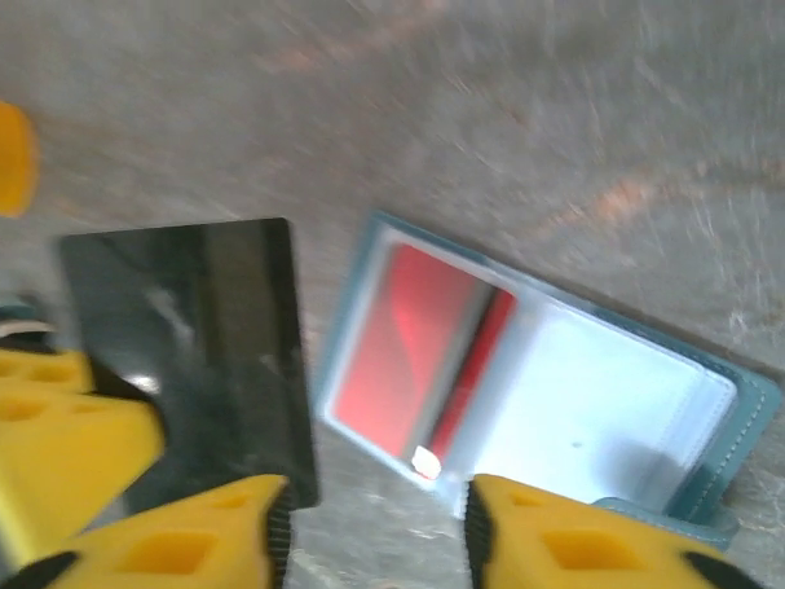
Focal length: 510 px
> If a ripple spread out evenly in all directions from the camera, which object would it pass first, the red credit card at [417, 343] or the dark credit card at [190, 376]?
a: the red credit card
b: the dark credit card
b
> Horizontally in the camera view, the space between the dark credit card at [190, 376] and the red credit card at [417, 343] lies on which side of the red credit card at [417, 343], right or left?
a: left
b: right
a
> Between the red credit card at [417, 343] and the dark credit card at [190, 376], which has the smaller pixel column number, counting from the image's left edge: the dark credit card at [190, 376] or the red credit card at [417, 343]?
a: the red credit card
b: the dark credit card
b
